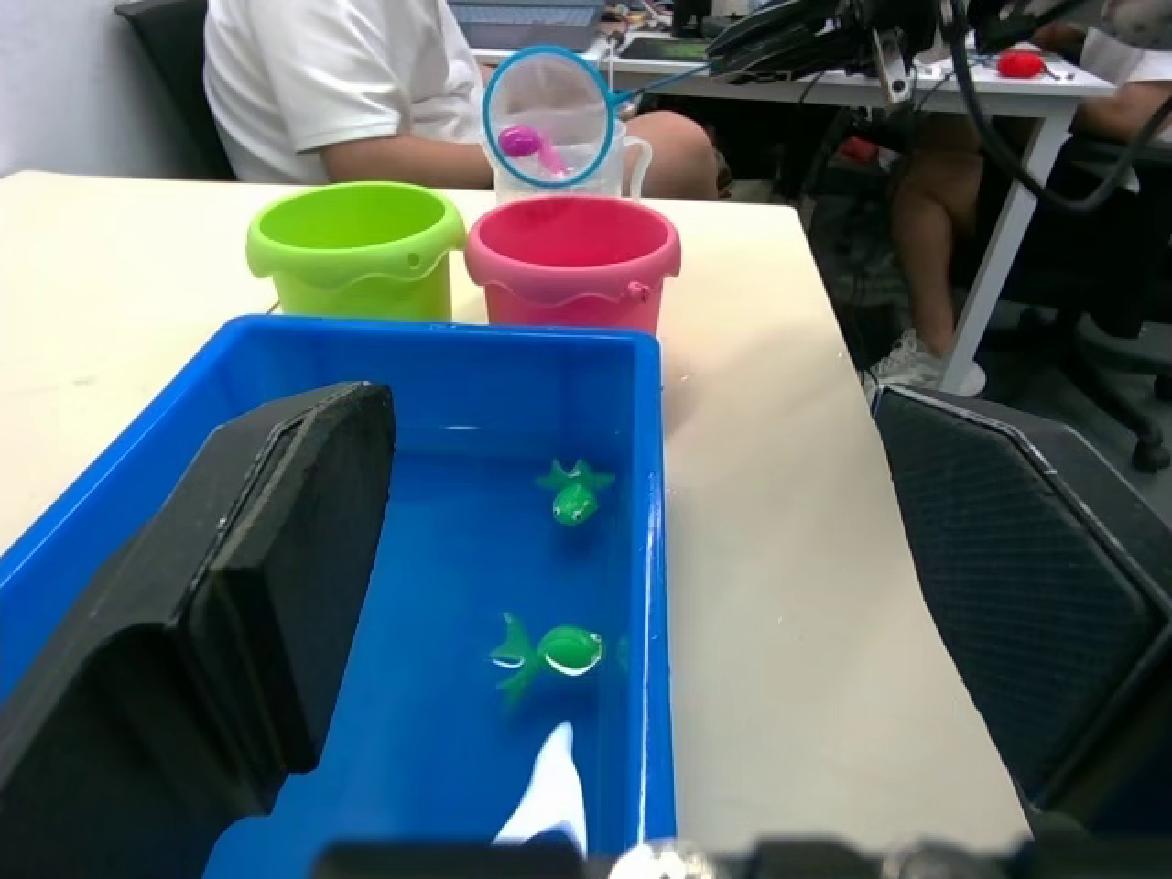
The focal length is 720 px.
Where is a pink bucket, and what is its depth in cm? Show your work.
Pixel: (608, 275)
Opposite edges: (465, 254), (677, 268)
Size in the image = sqrt((677 - 465)^2 + (268 - 254)^2) = 212 px
Physical size ≈ 10.7 cm
Depth = focal length * physical size / size in the image = 720 * 10.7 / 212 = 36.3 cm
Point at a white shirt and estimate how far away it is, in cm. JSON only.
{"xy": [303, 74], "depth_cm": 81.9}
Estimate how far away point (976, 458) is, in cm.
7.5
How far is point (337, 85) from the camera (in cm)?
83.8
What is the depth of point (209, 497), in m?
0.06
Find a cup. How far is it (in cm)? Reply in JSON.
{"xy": [339, 224], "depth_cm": 43.8}
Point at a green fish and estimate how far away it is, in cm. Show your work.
Pixel: (568, 651)
Opposite edges: (491, 655), (584, 673)
Size in the image = sqrt((584 - 491)^2 + (673 - 655)^2) = 95 px
Physical size ≈ 3.5 cm
Depth = focal length * physical size / size in the image = 720 * 3.5 / 95 = 26.5 cm
